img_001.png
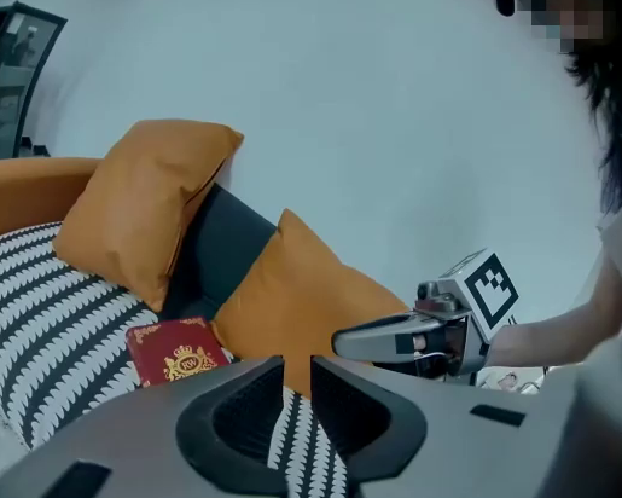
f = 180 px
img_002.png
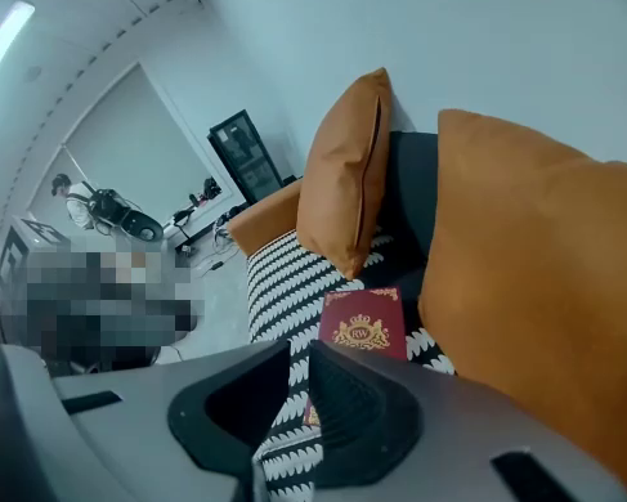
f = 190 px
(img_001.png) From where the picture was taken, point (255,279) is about 39.5 centimetres away.
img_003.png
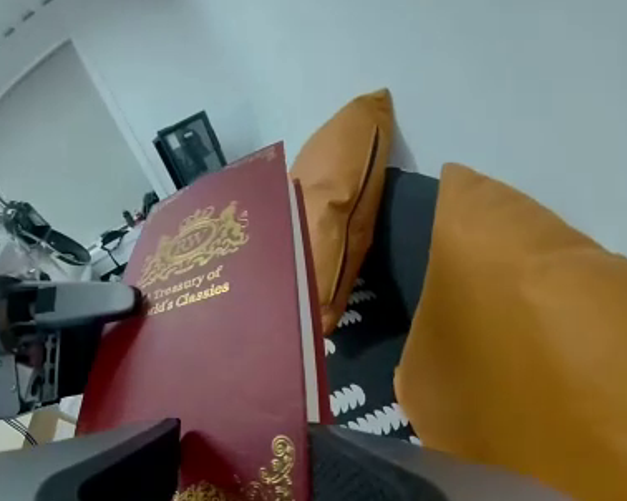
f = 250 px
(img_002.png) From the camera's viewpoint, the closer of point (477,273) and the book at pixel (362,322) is point (477,273).
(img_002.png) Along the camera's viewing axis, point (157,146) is 187.1 centimetres out.
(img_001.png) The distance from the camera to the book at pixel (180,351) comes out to 27.0 centimetres.
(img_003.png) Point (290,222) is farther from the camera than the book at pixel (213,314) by 2.3 centimetres.
